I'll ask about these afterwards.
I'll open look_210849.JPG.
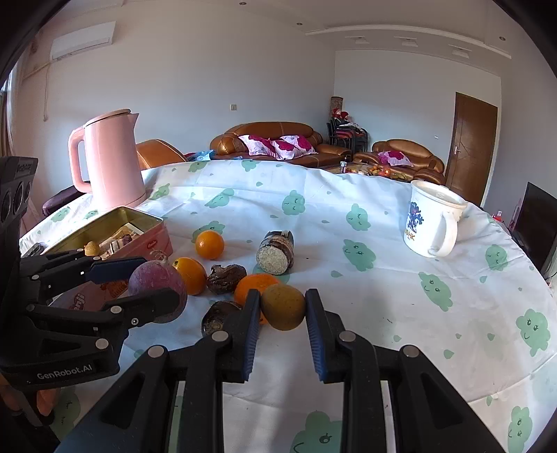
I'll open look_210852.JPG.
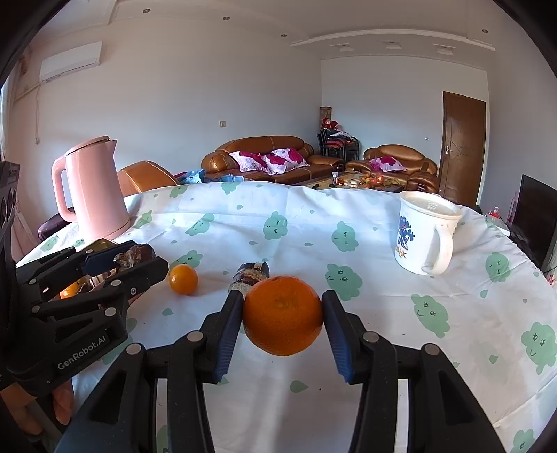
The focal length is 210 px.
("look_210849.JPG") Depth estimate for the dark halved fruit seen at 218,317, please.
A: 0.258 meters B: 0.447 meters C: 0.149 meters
C: 0.149 meters
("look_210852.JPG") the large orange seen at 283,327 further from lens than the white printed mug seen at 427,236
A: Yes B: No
B: No
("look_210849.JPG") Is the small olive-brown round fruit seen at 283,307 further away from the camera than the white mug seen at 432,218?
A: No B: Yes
A: No
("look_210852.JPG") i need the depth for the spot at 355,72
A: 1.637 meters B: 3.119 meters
B: 3.119 meters
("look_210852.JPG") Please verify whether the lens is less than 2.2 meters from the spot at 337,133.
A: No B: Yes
A: No
